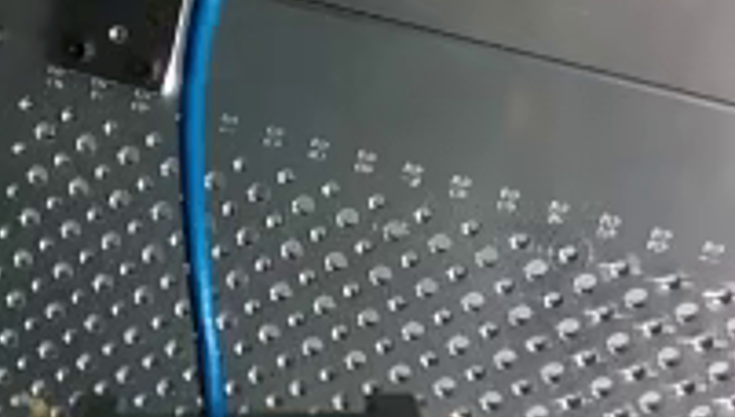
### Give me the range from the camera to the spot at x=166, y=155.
About 0.474 m

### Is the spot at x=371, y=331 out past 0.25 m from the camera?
Yes

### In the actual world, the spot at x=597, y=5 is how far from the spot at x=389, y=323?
About 0.150 m

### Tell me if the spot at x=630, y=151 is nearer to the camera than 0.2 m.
No

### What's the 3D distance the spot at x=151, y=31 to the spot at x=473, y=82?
About 0.133 m

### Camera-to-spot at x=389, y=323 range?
About 0.474 m

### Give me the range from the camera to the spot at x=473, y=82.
About 0.453 m

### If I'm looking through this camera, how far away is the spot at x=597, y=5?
About 0.442 m

